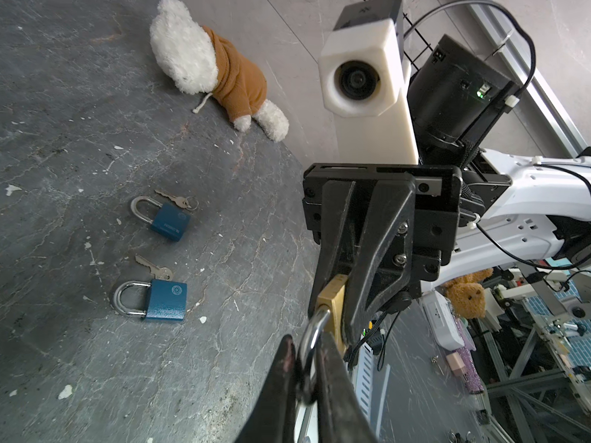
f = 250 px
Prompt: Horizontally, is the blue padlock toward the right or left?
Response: Left

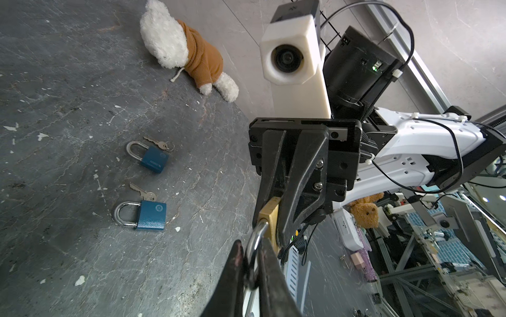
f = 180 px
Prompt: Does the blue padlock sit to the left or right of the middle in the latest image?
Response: Left

